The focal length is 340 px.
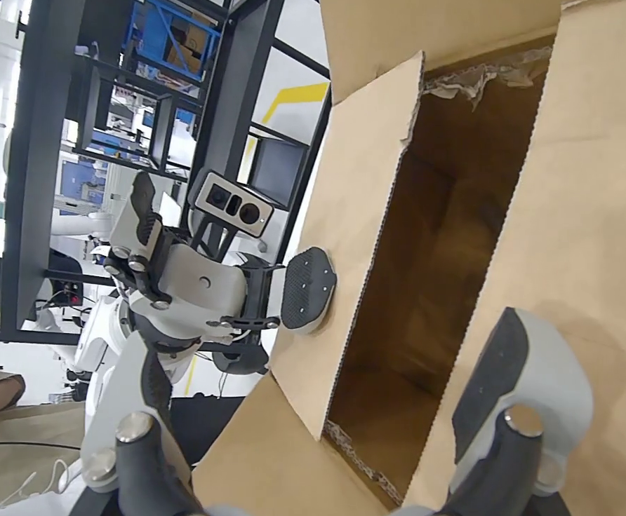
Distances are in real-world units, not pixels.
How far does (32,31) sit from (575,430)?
81.0 centimetres

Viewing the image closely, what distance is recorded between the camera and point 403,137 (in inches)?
7.74

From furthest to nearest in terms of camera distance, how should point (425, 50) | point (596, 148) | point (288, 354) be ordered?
point (288, 354) > point (425, 50) > point (596, 148)

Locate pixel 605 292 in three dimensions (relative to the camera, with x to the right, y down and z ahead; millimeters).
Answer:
(95, 11, 101)

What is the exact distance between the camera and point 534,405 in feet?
0.23

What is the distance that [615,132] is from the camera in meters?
0.11

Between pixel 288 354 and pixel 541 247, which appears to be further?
pixel 288 354

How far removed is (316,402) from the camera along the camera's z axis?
0.22m

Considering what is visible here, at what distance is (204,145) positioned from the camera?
2.984 ft

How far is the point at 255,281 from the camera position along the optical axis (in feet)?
0.81

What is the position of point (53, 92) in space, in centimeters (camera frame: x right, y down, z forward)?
(-50.4, -31.8, 69.1)

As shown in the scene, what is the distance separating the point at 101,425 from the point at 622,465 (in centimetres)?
14.7

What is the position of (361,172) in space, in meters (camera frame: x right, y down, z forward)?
(0.031, -0.054, 0.229)

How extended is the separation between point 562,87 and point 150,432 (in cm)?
17.8

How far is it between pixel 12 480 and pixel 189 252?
28.09 inches

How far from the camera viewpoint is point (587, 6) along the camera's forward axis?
124 millimetres

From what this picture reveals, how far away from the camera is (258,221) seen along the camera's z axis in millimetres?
306

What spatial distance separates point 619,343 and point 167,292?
225 mm

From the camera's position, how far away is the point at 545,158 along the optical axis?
12.7 cm

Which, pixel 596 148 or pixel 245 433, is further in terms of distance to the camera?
pixel 245 433

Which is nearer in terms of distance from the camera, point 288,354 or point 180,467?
point 180,467

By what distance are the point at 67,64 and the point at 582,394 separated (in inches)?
39.32

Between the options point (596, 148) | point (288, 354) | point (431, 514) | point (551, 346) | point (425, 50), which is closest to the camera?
point (431, 514)
